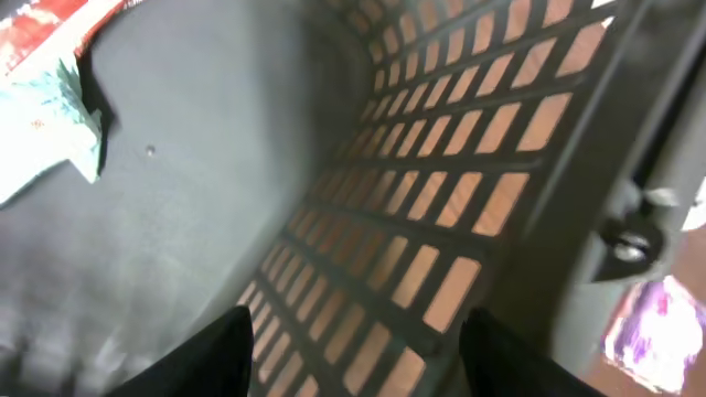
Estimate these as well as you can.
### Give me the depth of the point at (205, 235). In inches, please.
Its depth is about 10.8 inches.

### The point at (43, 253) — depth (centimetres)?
Approximately 23.8 centimetres.

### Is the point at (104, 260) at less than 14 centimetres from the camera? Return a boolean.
False

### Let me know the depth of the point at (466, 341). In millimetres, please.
I'd say 92 millimetres.

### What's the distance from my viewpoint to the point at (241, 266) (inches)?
Roughly 11.1 inches from the viewpoint.

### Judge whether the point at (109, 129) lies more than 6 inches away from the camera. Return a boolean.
True

